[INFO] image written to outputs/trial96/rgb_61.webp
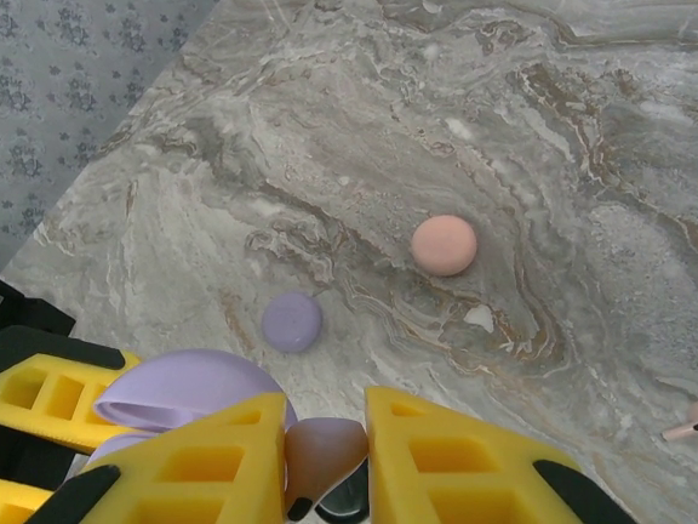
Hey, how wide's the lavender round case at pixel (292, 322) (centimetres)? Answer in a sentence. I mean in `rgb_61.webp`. The true width of the lavender round case at pixel (292, 322) is 5 cm.
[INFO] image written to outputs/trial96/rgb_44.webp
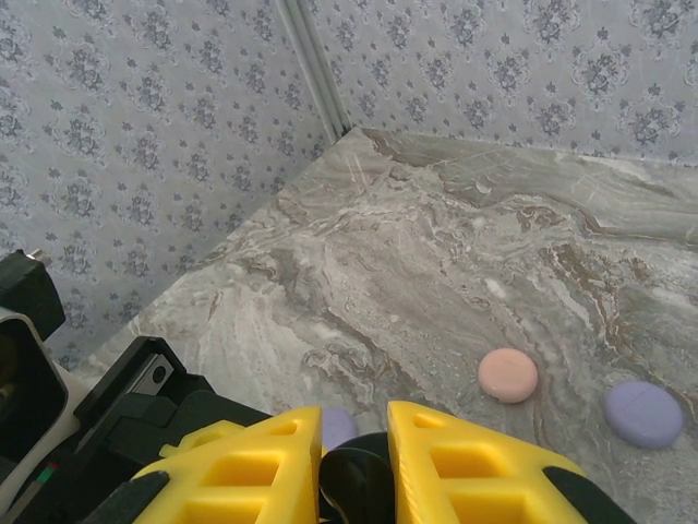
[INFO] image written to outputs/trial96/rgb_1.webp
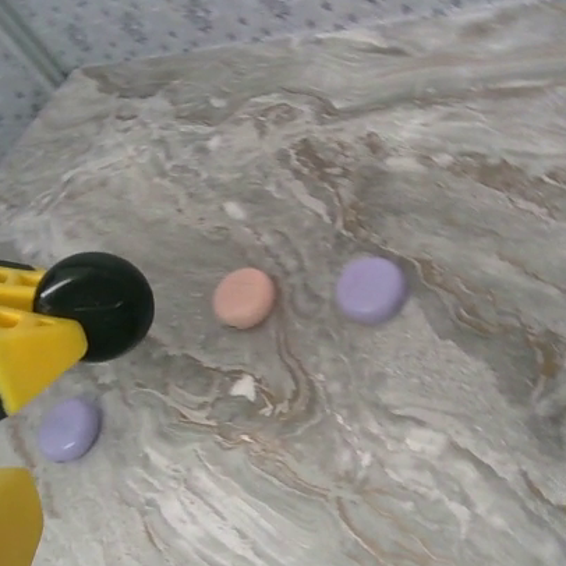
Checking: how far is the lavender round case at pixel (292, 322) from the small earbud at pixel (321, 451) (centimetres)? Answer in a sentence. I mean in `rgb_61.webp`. A straight line from the lavender round case at pixel (292, 322) to the small earbud at pixel (321, 451) would be 29 cm long.
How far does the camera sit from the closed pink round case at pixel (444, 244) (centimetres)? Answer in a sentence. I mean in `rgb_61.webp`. In camera coordinates, the closed pink round case at pixel (444, 244) has a depth of 36 cm.
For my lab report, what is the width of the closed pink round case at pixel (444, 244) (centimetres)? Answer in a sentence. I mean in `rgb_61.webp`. A grasp on the closed pink round case at pixel (444, 244) requires a jaw opening of about 5 cm.
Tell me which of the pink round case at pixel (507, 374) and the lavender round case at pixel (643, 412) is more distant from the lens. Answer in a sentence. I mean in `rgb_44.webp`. From the camera's viewpoint, the farther of the pink round case at pixel (507, 374) and the lavender round case at pixel (643, 412) is the pink round case.
